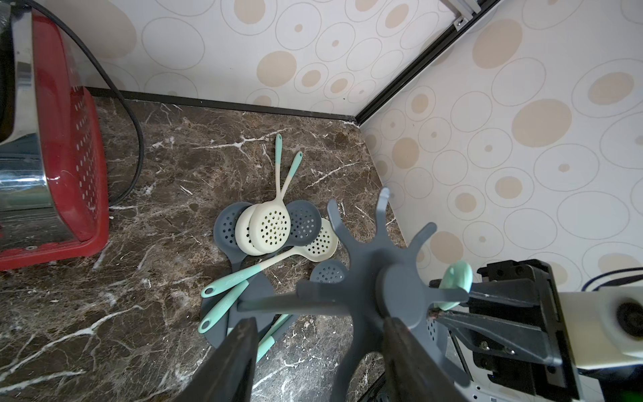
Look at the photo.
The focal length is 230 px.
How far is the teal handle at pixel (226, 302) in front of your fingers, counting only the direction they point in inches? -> approximately 8.4 inches
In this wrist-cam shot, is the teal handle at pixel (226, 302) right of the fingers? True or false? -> false
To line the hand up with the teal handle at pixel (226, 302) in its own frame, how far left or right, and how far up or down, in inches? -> 6.4 inches to the left / 9.4 inches down
